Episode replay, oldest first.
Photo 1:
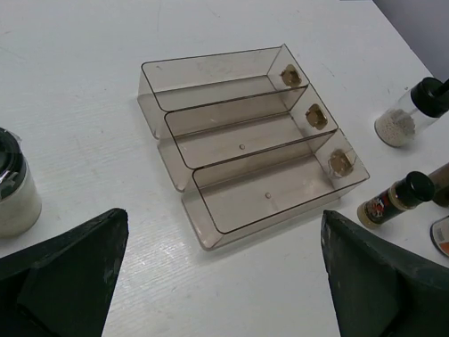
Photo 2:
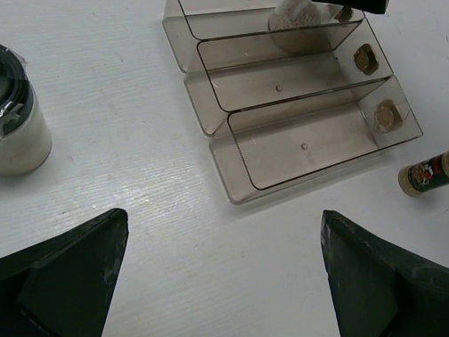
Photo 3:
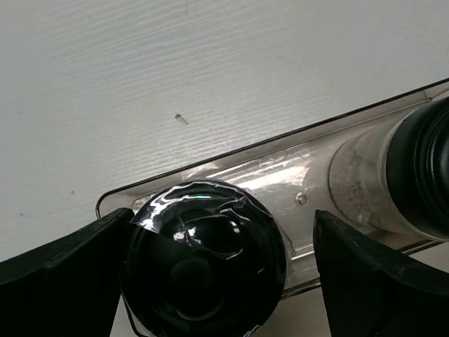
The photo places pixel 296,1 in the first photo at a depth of seventy-three centimetres.
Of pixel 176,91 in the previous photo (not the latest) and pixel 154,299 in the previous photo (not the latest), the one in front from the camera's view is pixel 154,299 in the previous photo (not the latest).
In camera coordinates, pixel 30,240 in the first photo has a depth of thirty-five centimetres.
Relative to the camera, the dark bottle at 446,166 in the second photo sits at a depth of thirty-eight centimetres.
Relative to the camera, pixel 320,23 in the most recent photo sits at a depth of twenty-five centimetres.
